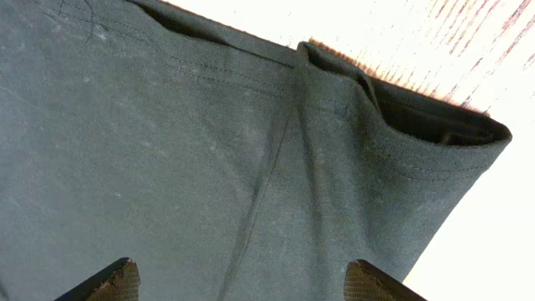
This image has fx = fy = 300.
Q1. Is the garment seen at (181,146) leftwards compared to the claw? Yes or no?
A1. yes

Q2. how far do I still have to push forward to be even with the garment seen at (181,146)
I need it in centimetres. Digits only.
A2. 10.7

